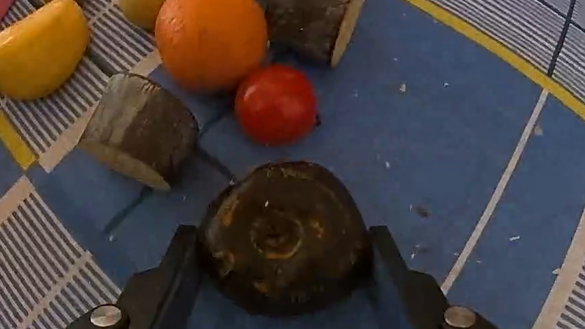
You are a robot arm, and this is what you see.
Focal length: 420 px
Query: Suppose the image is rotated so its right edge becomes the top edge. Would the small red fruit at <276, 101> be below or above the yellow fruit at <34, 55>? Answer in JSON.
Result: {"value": "above"}
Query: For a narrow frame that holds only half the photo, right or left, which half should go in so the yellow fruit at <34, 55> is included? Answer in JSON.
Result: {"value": "left"}
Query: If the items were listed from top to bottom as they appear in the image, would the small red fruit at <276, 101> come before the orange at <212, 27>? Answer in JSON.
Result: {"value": "no"}
